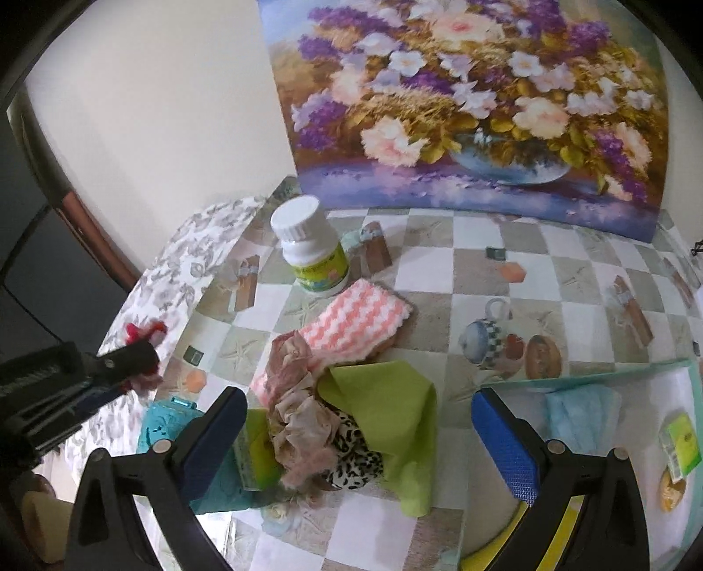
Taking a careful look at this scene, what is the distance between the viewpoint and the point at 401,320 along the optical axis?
248 millimetres

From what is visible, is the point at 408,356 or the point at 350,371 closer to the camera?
the point at 350,371

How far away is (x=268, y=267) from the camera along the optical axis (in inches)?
13.94

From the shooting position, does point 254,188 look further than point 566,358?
Yes

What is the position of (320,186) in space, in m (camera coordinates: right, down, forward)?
(-0.054, -0.187, 0.380)

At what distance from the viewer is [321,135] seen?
0.321 meters

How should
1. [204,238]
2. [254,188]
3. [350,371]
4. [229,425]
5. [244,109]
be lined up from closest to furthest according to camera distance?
[229,425] → [350,371] → [244,109] → [204,238] → [254,188]

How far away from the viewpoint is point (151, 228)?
73.2 centimetres

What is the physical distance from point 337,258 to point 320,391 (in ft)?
0.449

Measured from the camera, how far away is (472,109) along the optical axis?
0.238 metres

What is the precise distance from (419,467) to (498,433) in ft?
0.405

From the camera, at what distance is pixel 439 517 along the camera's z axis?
0.152m

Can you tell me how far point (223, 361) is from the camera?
0.279 m

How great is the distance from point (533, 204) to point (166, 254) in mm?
691

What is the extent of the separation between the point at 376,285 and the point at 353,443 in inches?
6.37

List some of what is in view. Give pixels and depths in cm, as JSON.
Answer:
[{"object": "pink-and-white knitted cloth", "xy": [356, 325], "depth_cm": 25.5}, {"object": "white pill bottle", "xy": [312, 246], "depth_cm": 24.2}, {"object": "crumpled beige-pink fabric", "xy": [298, 413], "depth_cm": 15.5}, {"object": "lime-green cloth", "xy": [395, 413], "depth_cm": 17.4}, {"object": "flower painting", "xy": [474, 101], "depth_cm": 23.0}]

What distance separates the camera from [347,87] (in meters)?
0.262

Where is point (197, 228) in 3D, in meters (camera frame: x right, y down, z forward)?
(-0.354, -0.182, 0.508)
